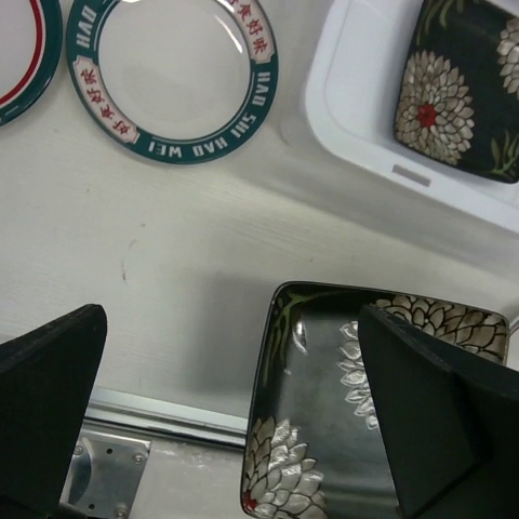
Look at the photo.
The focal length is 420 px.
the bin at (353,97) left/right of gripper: right
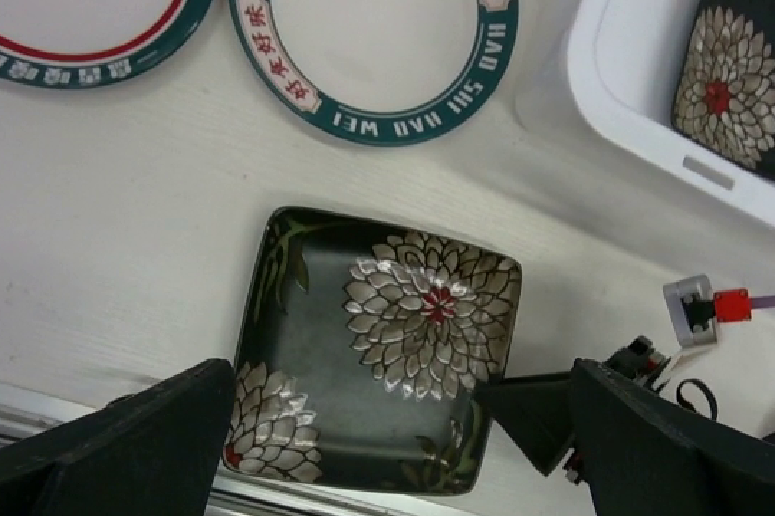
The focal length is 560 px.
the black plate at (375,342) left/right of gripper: left
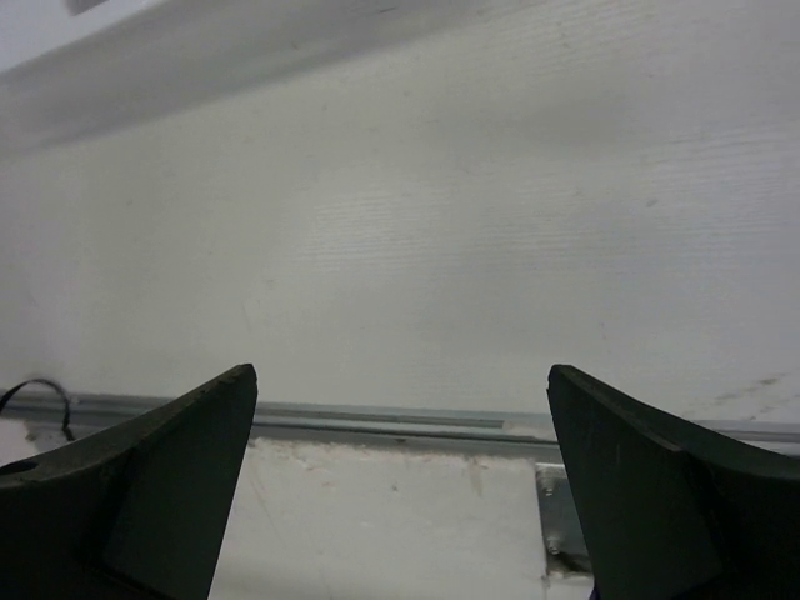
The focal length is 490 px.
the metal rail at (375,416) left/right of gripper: left
